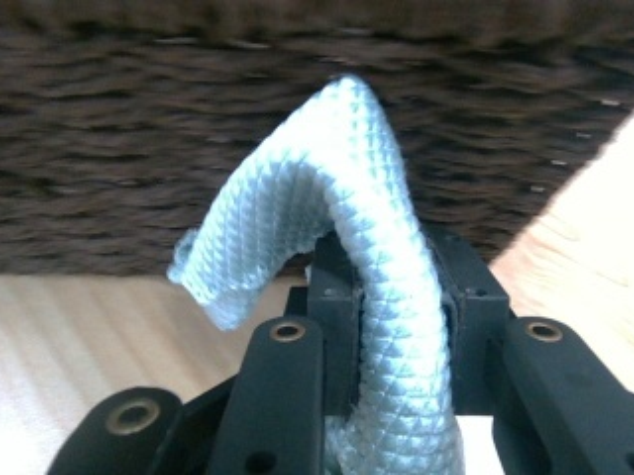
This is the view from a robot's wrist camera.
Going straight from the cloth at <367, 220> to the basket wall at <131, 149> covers 5.7 centimeters.
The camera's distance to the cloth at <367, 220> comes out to 7.3 centimeters.
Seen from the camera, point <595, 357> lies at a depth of 6.0 centimeters.
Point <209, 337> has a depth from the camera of 15.8 centimeters.
